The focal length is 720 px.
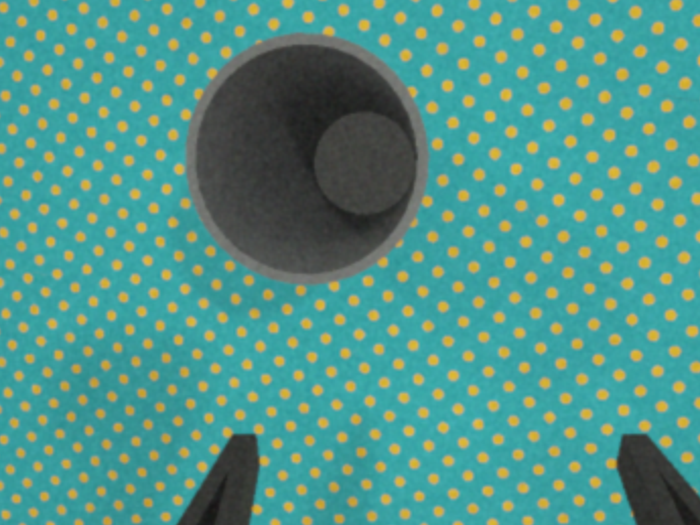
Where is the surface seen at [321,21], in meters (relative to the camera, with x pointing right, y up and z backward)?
(-0.012, 0.099, -0.297)

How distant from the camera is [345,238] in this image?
0.822 feet

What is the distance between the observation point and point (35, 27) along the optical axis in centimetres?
32.0

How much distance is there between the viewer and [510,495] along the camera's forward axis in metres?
0.308

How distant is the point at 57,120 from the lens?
0.324 meters

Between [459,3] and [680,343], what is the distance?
163 millimetres

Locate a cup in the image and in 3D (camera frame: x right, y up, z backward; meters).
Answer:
(307, 159), at (-0.017, 0.042, -0.292)

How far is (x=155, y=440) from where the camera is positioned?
335mm

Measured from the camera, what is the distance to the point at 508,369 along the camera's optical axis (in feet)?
0.989

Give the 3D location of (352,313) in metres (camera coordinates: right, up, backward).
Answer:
(0.001, -0.022, -0.311)

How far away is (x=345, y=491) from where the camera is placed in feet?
1.055

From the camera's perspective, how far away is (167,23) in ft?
1.013
